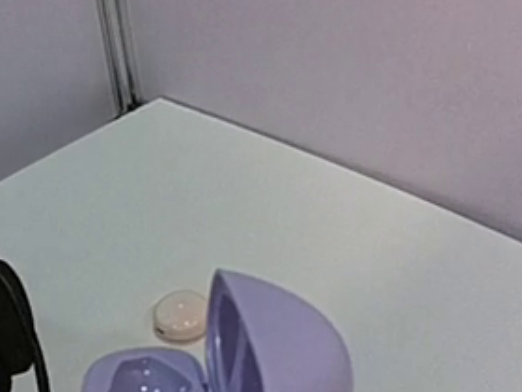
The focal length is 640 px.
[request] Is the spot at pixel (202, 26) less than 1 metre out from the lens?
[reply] yes
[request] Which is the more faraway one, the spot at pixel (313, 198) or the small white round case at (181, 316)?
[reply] Ranking the spot at pixel (313, 198) and the small white round case at (181, 316) by depth, the farther comes out as the spot at pixel (313, 198).
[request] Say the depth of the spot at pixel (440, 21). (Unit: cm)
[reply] Seen from the camera, the spot at pixel (440, 21) lies at a depth of 56.5 centimetres.
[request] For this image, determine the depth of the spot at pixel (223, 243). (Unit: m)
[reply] The distance between the lens and the spot at pixel (223, 243) is 0.619 metres.
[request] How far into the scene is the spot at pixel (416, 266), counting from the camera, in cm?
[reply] The distance from the camera to the spot at pixel (416, 266) is 58.2 centimetres.
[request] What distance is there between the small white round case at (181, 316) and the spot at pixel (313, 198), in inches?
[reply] The distance separating the small white round case at (181, 316) and the spot at pixel (313, 198) is roughly 8.5 inches.
